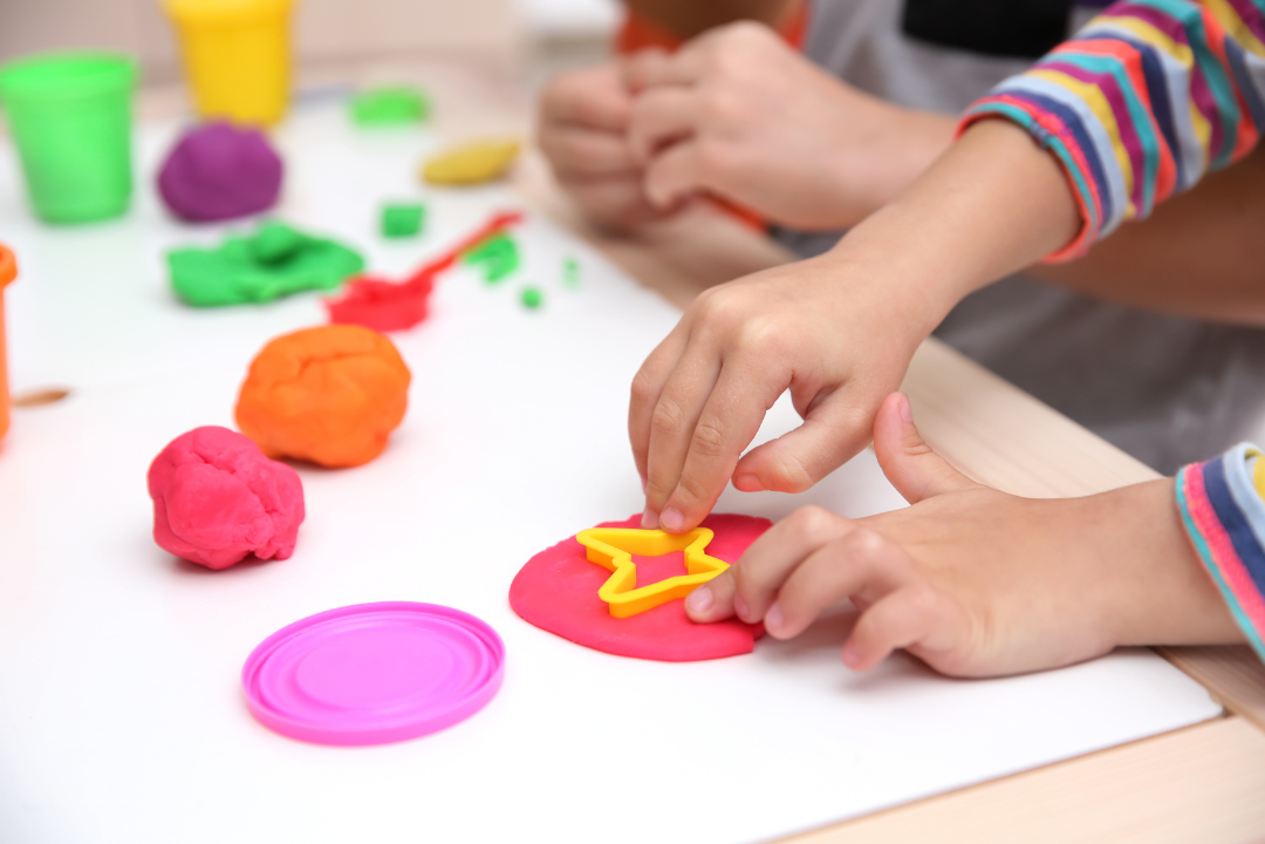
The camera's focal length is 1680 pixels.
The purple playdough ball at (220, 174) has a width of 5.2 cm.
The red playdough ball at (223, 499) is approximately 4.3 cm in width.
The yellow star cookie cutter at (647, 545) is at a depth of 46.0 cm.
The true length of the pink plastic lid at (374, 672), not its pixel size, is 6.4 cm.
The estimated width of the orange playdough ball at (325, 395) is 5.2 cm.
